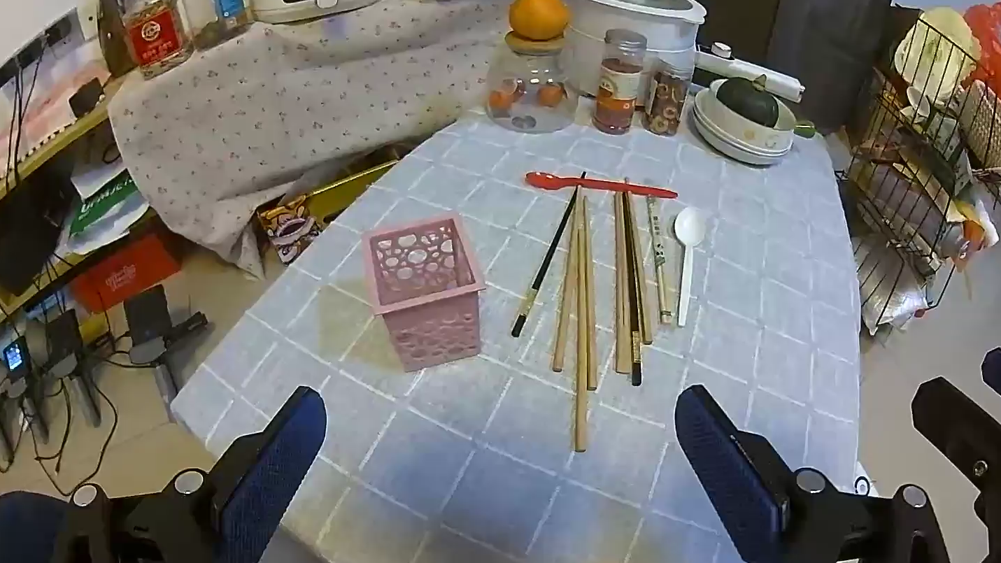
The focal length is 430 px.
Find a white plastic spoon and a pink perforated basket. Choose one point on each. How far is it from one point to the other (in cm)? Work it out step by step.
White plastic spoon: at (687, 224), depth ≈ 46.7 cm
Pink perforated basket: at (423, 271), depth ≈ 35.2 cm
Offset in the image plane ≈ 28.5 cm
Depth offset = 46.7 − 35.2 = 11.5 cm
Total distance = √(offset in the image plane² + depth offset²) = √(28.5² + 11.5²) = 30.7 cm
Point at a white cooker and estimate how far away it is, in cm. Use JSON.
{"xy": [606, 3], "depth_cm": 50.9}
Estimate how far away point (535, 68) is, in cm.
53.7
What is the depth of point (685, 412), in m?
0.099
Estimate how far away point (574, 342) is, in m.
0.377
